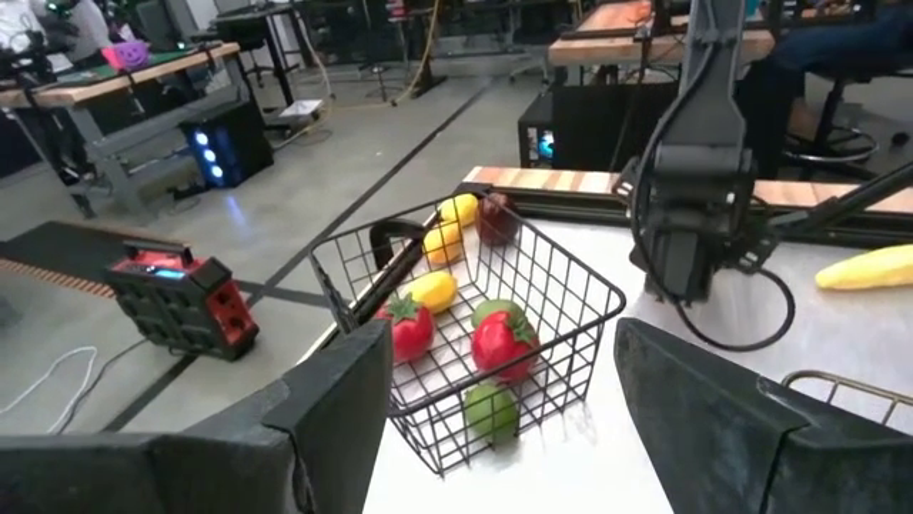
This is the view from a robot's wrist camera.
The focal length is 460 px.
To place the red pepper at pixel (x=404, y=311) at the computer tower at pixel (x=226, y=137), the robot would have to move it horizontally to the left in the image.
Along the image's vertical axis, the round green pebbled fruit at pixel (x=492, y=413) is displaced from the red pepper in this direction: down.
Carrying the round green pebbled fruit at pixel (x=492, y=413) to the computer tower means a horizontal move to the left in the frame.
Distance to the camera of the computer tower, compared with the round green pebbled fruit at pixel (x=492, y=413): farther.
